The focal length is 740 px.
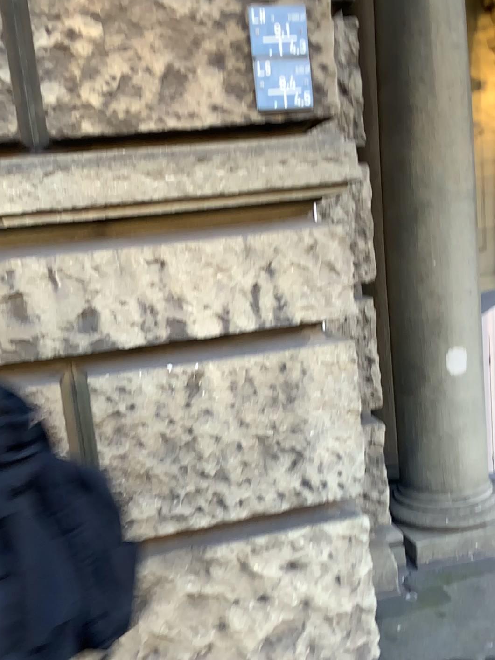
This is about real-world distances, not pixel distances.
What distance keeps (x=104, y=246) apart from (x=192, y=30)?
0.55m

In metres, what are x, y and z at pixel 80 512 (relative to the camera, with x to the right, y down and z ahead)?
(-0.27, 0.30, 1.19)

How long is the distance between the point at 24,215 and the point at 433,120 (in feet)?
6.47

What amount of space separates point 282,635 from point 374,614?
3.06 ft

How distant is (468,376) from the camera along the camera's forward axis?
335 centimetres

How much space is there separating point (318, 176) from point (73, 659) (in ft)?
4.02

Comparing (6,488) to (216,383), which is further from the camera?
(216,383)

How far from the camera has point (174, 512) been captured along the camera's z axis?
6.33 ft

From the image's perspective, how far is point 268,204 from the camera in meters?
1.95

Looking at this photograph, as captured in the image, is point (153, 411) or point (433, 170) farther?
point (433, 170)

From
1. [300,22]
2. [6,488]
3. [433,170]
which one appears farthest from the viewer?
[433,170]

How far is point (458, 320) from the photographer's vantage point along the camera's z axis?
10.5 feet

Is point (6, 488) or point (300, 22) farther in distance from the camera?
point (300, 22)

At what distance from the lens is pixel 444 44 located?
308 centimetres

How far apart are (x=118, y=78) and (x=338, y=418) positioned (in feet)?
3.35

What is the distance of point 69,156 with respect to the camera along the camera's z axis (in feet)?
5.79

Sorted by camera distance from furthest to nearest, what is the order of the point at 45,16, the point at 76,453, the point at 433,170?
the point at 433,170
the point at 45,16
the point at 76,453

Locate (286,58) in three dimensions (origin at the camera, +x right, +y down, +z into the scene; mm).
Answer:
(96, -661, 1834)

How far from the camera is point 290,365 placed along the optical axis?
196 centimetres

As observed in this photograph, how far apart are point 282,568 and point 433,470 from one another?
59.4 inches

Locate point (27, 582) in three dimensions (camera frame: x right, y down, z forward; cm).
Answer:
(-31, 35, 103)

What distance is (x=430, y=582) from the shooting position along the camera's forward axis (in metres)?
3.06

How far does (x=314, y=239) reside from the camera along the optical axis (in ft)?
6.27
